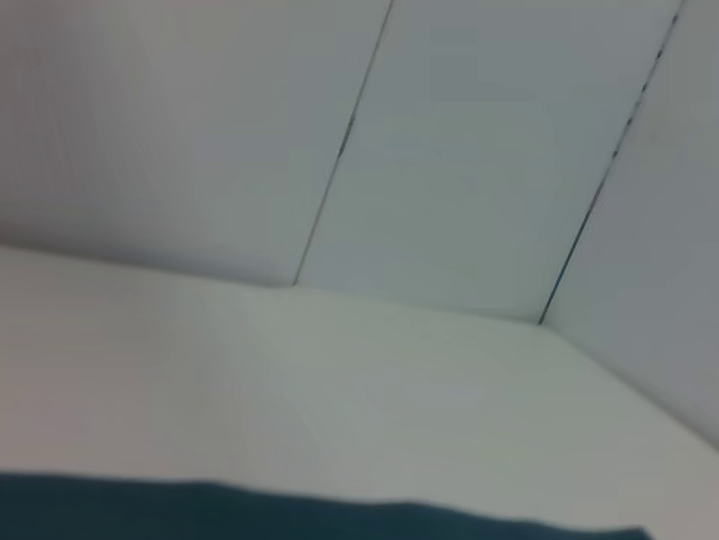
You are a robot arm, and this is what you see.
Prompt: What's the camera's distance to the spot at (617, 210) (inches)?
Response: roughly 43.0 in

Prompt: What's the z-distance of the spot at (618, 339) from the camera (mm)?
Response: roughly 1072 mm

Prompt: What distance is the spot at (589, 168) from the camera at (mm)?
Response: roughly 1093 mm

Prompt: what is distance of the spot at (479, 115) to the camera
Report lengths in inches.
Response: roughly 39.0 in

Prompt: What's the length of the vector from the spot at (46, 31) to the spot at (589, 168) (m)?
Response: roughly 0.641 m

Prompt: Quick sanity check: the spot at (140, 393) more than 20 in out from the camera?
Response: yes

